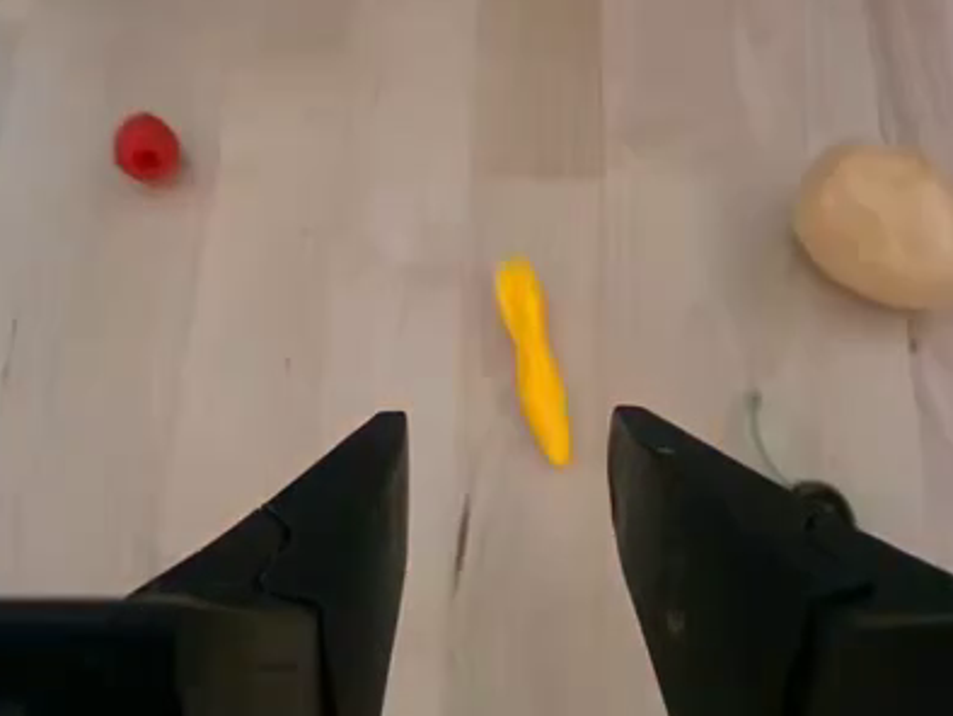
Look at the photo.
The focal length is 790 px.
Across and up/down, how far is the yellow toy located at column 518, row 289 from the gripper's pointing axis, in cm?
right 2.1, down 2.3
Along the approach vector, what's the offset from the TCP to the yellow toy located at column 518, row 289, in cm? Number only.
14.6
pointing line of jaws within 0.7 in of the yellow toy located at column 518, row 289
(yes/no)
No.
